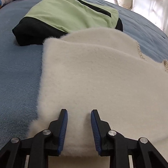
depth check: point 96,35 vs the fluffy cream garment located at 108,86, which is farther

Point 96,35 is more distant.

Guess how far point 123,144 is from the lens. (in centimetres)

The depth is 6.2 centimetres.

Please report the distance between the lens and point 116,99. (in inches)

5.6 inches from the camera.

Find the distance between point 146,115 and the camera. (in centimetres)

13.9 centimetres, roughly.

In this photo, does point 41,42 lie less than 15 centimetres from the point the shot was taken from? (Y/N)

N

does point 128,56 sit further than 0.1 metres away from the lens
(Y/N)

Y

